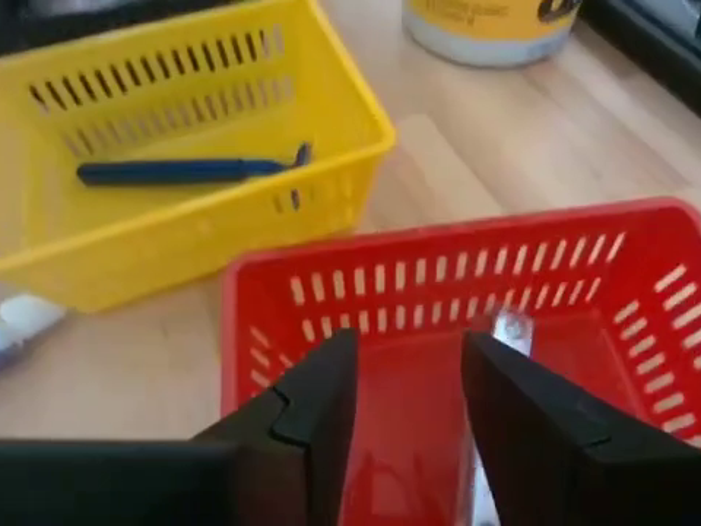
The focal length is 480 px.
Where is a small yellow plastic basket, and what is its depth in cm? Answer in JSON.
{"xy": [227, 81], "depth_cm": 23.6}
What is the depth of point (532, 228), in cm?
15.4
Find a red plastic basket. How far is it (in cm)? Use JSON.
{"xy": [656, 333], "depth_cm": 16.5}
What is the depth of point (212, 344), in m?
0.19
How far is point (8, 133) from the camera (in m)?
0.20
